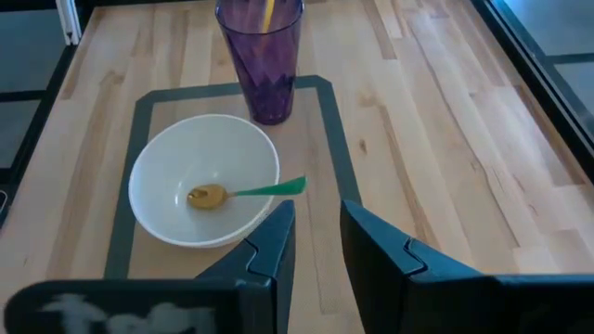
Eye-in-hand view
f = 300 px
Suppose the thin yellow utensil near (266, 18) was the goal and the gripper had been traveling to the left as the camera sees it. Has it overshot or stopped short?
=> stopped short
In the camera's view, would moving the gripper a little to the right bring it sideways nearer to the thin yellow utensil near (266, 18)?
=> no
